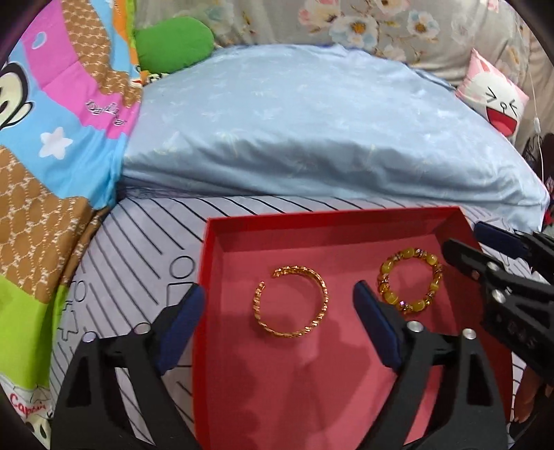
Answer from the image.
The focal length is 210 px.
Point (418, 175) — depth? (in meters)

The camera is 0.249 meters from point (418, 175).

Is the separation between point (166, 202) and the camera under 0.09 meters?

no

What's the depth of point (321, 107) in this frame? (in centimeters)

29.8 centimeters from the camera.

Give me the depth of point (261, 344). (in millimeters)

142 millimeters from the camera.

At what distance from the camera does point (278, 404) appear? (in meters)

0.113 meters.

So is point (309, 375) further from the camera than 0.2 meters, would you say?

no

